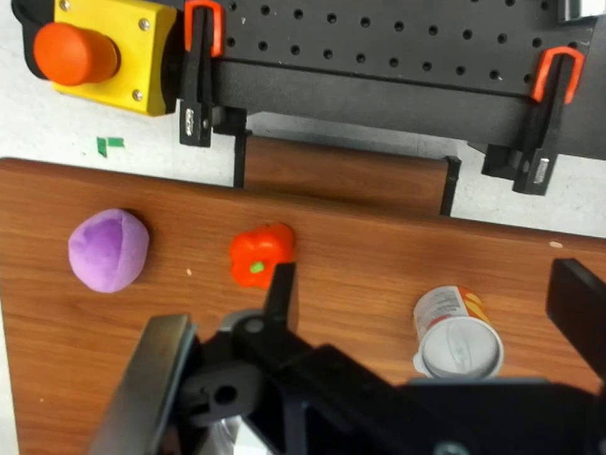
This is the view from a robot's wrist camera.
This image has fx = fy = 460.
Query: In terms of distance from the camera, by what margin does the point at (16, 129) exceed the point at (372, 361)?
A: 56 inches
B: 29 inches
Result: B
Query: What's the camera's distance to the point at (0, 415)?
A: 58 inches
B: 21 inches
C: 35 inches
Result: A
Query: If I'm looking through this camera, how far away is the point at (125, 349)?
A: 9 inches
B: 18 inches
C: 4 inches
Result: B
Query: What is the distance between the camera and the point at (203, 246)?
A: 17 inches
B: 33 inches
Result: A
Query: So how far away from us is the point at (475, 334) in this picture?
A: 14 inches
B: 20 inches
Result: A
Query: Depth reading at the point at (180, 299)?
A: 17 inches
B: 9 inches
Result: A
Query: Quick check: how far is the point at (180, 299) from the point at (16, 129)?
A: 8 inches
B: 18 inches
C: 4 inches
D: 38 inches
Result: D
Query: What distance is there between the point at (372, 361) and the point at (0, 415)?
A: 15 inches
B: 24 inches
C: 37 inches
D: 58 inches
Result: D
